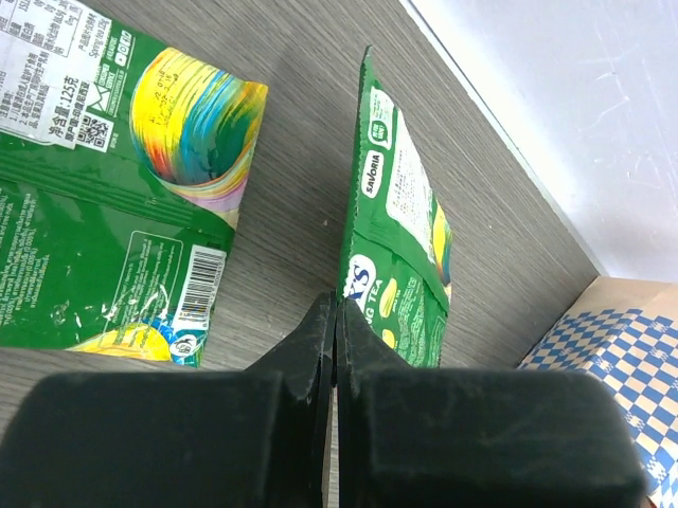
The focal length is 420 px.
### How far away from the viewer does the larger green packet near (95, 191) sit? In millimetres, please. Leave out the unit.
148

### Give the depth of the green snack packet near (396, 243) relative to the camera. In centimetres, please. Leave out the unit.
17.7

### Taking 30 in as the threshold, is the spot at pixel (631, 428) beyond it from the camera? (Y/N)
N

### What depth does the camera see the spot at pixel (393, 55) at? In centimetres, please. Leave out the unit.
27.0

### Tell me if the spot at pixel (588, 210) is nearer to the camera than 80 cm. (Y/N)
Y

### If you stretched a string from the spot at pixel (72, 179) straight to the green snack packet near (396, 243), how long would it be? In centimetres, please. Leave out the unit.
12.4

